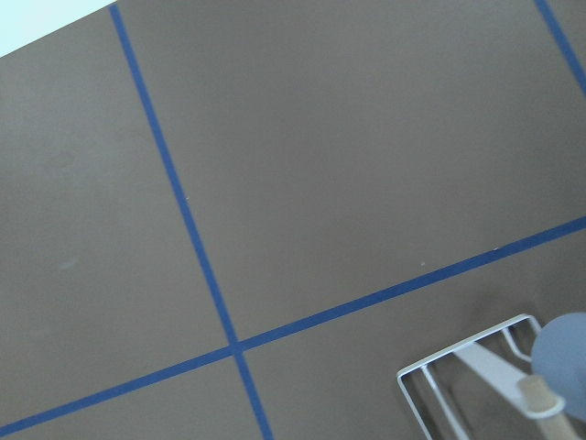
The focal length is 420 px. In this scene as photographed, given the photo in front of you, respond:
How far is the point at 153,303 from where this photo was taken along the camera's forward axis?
439mm

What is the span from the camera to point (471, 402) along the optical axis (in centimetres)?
38.2

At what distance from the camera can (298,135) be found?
1.410ft

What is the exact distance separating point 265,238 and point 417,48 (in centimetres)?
24.0

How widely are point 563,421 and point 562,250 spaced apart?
0.212 metres

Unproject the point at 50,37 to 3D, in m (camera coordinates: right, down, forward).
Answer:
(-0.278, -0.212, 0.485)

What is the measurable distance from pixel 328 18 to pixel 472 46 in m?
0.144

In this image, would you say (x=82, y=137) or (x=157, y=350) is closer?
(x=157, y=350)

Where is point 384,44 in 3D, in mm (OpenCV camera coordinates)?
(91, -177, 424)

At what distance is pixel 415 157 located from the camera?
410 mm

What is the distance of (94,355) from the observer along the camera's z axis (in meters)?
0.444

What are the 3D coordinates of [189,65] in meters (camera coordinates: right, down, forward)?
(-0.111, -0.167, 0.455)

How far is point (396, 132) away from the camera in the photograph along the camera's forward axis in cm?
41.5

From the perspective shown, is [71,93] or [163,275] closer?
[163,275]

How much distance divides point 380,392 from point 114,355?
27.1cm

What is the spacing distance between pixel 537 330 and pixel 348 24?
0.342 m

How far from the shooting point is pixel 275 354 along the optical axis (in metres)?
0.415

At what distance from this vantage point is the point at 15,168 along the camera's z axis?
477 millimetres

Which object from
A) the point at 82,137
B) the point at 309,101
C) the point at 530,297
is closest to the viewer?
the point at 530,297

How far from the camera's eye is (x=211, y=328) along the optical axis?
42.7 centimetres

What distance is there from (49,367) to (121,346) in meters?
0.085

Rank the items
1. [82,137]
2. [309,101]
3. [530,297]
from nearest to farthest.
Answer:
1. [530,297]
2. [309,101]
3. [82,137]

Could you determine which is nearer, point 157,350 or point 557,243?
point 557,243
